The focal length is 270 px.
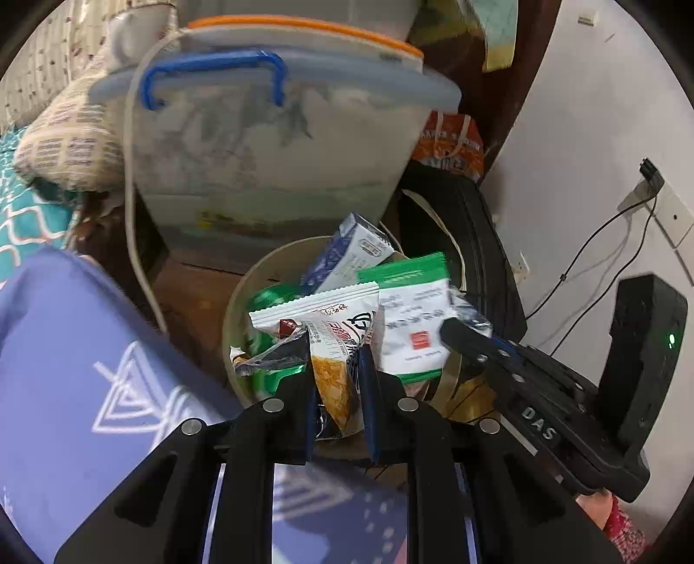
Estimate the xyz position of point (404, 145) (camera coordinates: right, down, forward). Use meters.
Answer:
(0.072, -0.161, 0.258)

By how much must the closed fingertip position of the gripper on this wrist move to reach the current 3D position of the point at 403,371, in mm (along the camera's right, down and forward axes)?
(50, 28, 67)

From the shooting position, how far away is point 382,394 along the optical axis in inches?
3.30

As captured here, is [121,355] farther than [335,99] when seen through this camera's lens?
No

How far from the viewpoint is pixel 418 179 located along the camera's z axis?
740 millimetres

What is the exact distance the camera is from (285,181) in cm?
29.1

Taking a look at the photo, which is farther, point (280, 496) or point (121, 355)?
point (121, 355)

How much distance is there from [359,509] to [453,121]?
107.2 centimetres

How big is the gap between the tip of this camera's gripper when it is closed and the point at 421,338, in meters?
0.089

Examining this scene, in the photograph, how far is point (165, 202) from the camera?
322 mm

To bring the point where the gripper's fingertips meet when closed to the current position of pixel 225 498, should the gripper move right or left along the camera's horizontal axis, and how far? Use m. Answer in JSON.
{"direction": "left", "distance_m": 0.024}

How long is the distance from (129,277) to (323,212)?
388mm

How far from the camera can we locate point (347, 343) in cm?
11.7

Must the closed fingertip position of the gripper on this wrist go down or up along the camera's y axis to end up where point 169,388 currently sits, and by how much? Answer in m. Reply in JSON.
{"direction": "down", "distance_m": 0.035}

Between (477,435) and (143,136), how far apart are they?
0.402 m

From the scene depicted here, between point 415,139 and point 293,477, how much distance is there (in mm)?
329

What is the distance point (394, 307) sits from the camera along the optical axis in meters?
0.193

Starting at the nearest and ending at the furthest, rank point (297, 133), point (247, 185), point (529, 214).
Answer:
point (297, 133), point (247, 185), point (529, 214)

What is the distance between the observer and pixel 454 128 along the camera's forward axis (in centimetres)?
78.3

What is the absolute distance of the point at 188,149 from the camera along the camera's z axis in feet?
0.808

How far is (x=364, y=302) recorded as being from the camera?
0.141 metres

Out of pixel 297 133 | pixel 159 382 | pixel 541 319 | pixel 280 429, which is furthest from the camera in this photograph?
pixel 541 319

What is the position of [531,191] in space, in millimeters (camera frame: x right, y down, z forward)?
(629, -326, 659)

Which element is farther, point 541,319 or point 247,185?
point 541,319

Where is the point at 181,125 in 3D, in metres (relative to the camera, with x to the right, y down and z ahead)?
(-0.179, -0.187, 0.216)

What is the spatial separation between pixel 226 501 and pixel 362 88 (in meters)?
0.279

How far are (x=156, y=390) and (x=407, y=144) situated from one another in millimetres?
332
